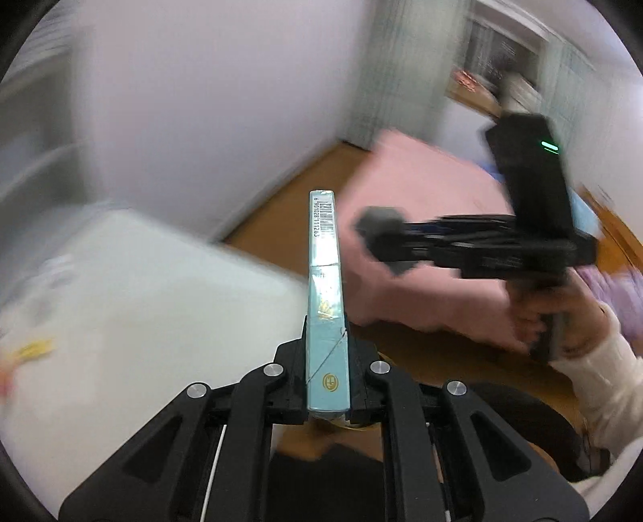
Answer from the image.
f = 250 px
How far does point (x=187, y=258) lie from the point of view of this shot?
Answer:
Approx. 10.8 inches.
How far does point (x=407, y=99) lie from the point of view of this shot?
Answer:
Approx. 92.1 inches.
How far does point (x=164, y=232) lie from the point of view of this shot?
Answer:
Approx. 11.7 inches.
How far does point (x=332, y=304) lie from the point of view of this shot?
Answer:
Approx. 3.8 inches.
